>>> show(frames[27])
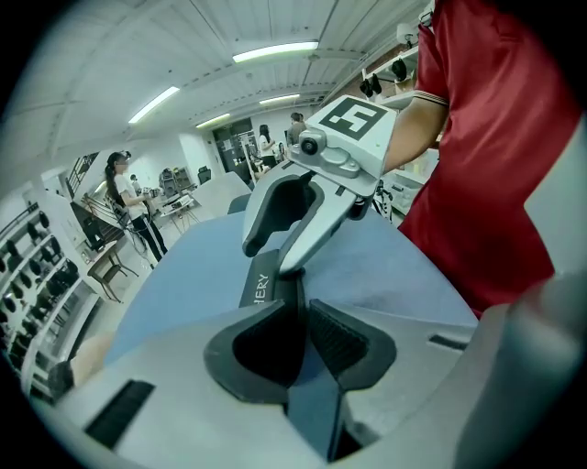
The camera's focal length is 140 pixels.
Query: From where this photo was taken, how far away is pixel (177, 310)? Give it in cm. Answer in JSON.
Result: {"result_cm": 18.6}
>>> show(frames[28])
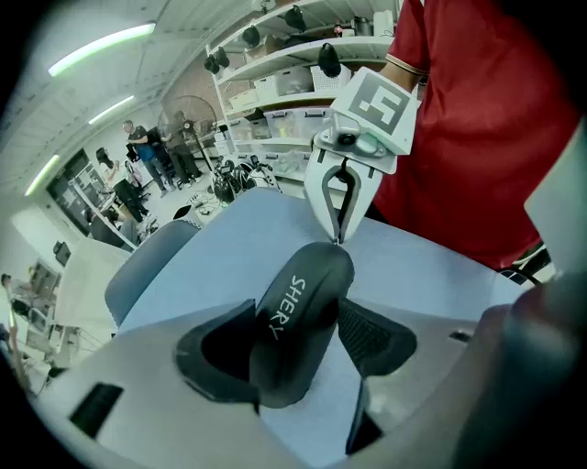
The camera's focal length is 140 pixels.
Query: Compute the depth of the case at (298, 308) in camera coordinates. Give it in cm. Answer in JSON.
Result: {"result_cm": 9.0}
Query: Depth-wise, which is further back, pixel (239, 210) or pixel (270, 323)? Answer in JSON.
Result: {"result": "pixel (239, 210)"}
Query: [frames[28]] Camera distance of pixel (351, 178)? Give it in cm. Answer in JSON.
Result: {"result_cm": 15.1}
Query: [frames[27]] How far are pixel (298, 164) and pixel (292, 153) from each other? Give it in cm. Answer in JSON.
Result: {"result_cm": 1.7}
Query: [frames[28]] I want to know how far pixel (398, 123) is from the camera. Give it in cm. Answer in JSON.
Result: {"result_cm": 9.5}
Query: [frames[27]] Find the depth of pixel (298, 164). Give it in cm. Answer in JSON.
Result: {"result_cm": 14.8}
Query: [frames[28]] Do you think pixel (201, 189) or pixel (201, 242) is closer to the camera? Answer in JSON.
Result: {"result": "pixel (201, 242)"}
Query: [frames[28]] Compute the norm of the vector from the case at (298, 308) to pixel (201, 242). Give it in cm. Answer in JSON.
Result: {"result_cm": 20.9}
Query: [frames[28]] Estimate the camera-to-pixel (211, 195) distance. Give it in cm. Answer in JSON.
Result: {"result_cm": 197.8}
